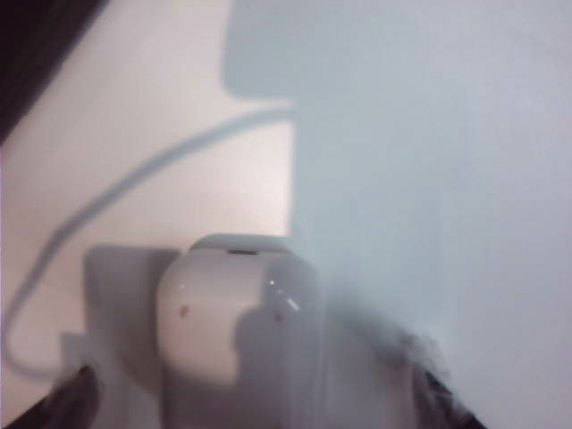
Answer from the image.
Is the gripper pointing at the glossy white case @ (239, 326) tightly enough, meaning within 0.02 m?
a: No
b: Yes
b
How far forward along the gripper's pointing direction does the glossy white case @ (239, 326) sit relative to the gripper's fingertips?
0.006 m
